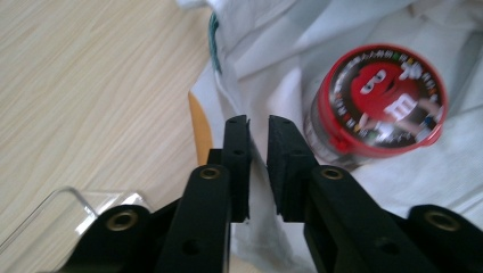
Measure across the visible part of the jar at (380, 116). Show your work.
Physical size ~ 6.4 cm
Opposite edges: (363, 47), (390, 156)
Size in the image = sqrt((390 - 363)**2 + (156 - 47)**2) = 112 px
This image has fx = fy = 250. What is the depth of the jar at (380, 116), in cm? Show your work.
Distance = focal length * physical size / size in the image = 250 * 6.4 / 112 = 14.3 cm
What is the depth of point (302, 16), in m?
0.173
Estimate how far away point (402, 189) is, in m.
0.173
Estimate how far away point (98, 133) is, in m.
0.229
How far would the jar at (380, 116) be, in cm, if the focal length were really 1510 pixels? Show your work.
Distance = focal length * physical size / size in the image = 1510 * 6.4 / 112 = 86.3 cm
